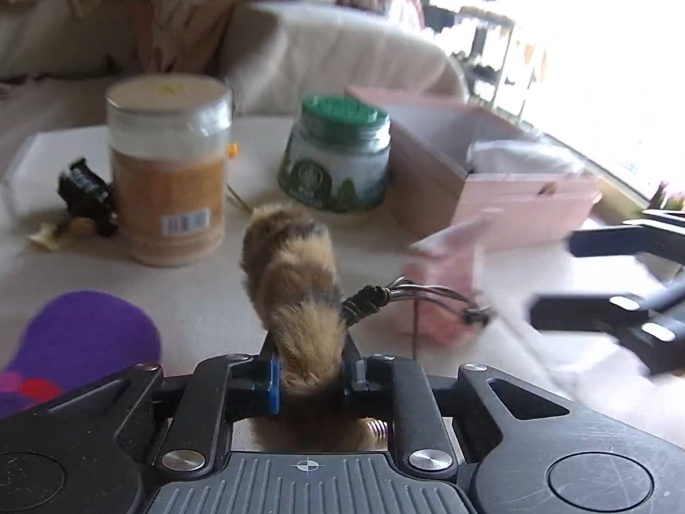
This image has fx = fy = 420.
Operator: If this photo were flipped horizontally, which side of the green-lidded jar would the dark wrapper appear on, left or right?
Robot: right
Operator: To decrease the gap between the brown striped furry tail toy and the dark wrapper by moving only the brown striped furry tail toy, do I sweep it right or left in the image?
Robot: left
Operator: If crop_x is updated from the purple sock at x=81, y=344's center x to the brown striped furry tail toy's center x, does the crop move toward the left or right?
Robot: right
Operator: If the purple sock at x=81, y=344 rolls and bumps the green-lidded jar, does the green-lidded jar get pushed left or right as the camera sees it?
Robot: right
